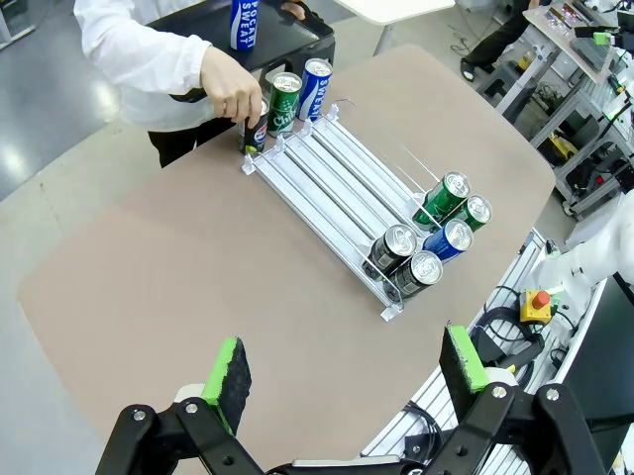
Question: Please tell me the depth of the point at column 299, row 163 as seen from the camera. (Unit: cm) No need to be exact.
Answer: 67 centimeters.

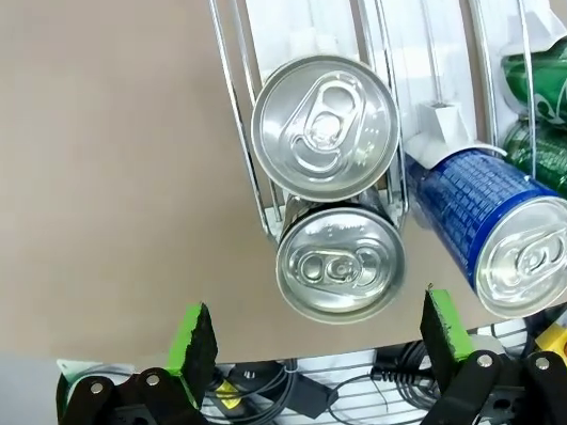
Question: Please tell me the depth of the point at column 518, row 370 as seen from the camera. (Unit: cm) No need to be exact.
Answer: 9 centimeters.

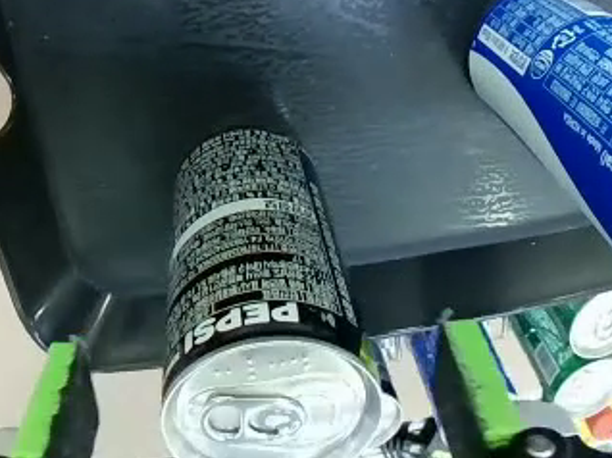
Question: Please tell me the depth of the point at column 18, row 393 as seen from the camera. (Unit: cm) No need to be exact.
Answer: 54 centimeters.

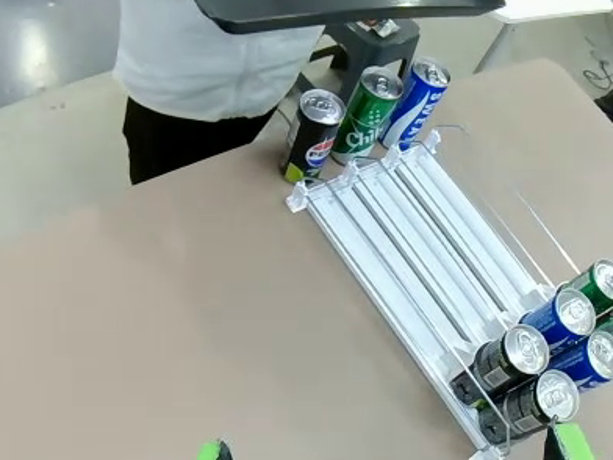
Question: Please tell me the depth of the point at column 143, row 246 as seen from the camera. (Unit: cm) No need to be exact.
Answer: 60 centimeters.

